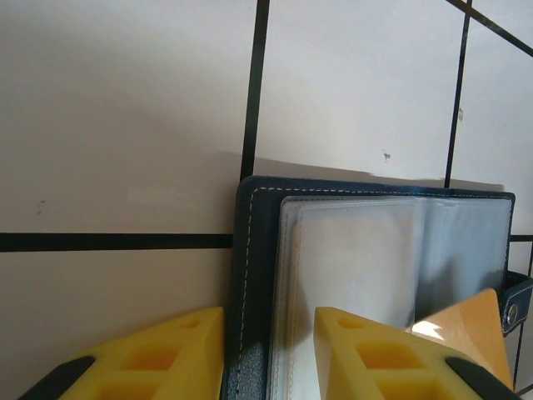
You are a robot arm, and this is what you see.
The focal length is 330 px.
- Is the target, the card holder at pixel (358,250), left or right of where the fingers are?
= right
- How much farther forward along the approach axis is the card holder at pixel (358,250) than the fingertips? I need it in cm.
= 1.8
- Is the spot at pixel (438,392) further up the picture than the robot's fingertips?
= no
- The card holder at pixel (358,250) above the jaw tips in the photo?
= yes
